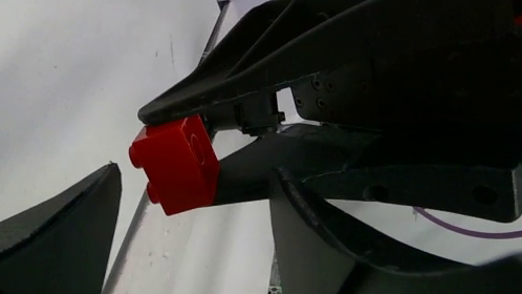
Q: How far apart sideways are the gripper tips and the red lego at (177, 164), and in what direction, in millimetres? Roughly is fine. Answer in a sentence.
A: I'd say 5 mm left.
Q: I'd like the distance from the camera to the red lego at (177, 164). Use millimetres. Roughly is fine. Tell me briefly.
A: Looks like 146 mm.
